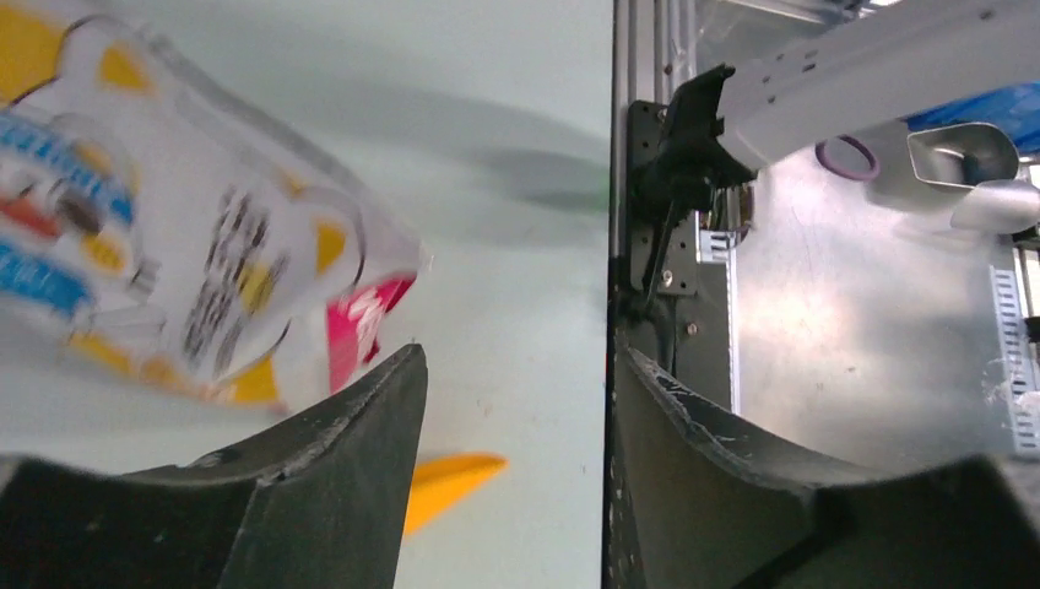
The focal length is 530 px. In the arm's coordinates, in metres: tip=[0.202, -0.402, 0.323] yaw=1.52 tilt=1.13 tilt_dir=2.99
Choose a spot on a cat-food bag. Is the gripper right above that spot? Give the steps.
Cat-food bag: at (211, 263)
Where the gripper would land: (445, 402)
Error right in the picture ≈ -0.123 m
Error up in the picture ≈ 0.055 m
Picture right, in the arm's axes = (cos(yaw), sin(yaw)) = (cos(1.52), sin(1.52)) = (0.051, 0.999)
Picture up, in the arm's axes = (-sin(yaw), cos(yaw)) = (-0.999, 0.051)
Move = error right * picture right + error up * picture up = -0.123 * (0.051, 0.999) + 0.055 * (-0.999, 0.051) = (-0.061, -0.120) m
Target = tip + move = (0.202, -0.402) + (-0.061, -0.120) = (0.141, -0.522) m
Length of the move = sqrt((-0.061)^2 + (-0.120)^2) = 0.135 m
Lined up (within 0.02 m)? 0.135 >= 0.02, so no
